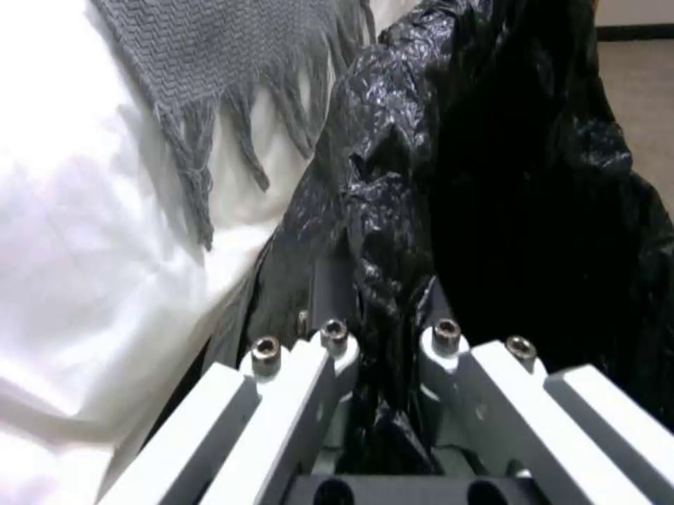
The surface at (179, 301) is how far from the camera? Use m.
0.273 m.

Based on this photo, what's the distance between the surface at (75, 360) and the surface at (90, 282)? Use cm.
3.7 cm.

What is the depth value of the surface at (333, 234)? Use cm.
11.2 cm.

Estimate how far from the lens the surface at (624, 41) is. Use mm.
1431 mm.

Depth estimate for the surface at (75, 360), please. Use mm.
212 mm.

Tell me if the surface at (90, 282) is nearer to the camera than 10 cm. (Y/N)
N.

